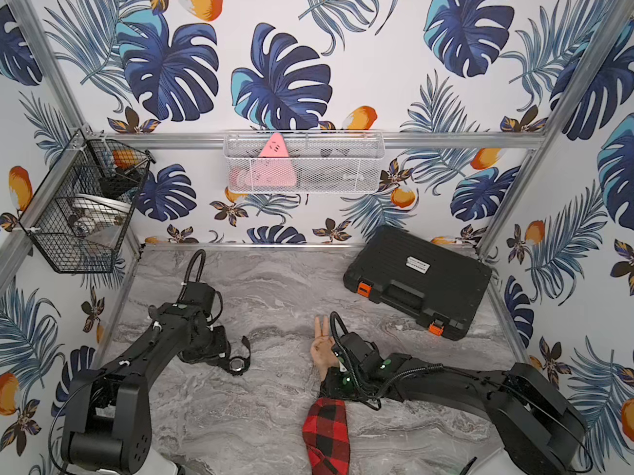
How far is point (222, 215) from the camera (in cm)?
119.6
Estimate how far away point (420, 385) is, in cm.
58.9
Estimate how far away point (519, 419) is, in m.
0.454
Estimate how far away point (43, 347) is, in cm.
81.8
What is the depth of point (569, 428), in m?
0.470
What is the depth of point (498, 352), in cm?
99.5
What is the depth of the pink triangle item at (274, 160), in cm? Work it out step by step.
Opposite edges: (274, 133), (274, 186)
Real size ≈ 13.1 cm
Size in the image = 186 - 133 = 53 px
Focal length ≈ 360 px
Distance from the camera = focal length × real size / size in the image = 360 × 13.1 / 53 = 89.0 cm
